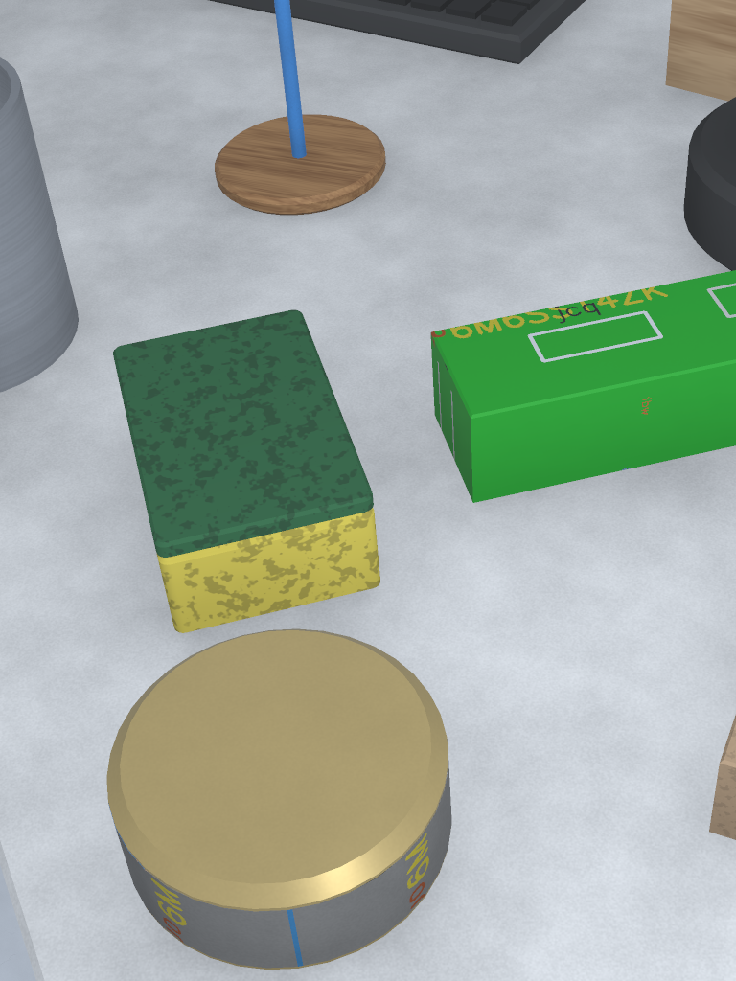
> Which one is farther, camera-wise: the can located at (282,797) or the sponge located at (246,470)?
1) the can
2) the sponge
2
> How far into the scene is the spot at (42,129), counting from the camera?
1) 67.4cm
2) 111.0cm
1
> Give me the direct distance from the can located at (282,797) to the sponge located at (246,470).
1) 8.0cm
2) 11.4cm
2
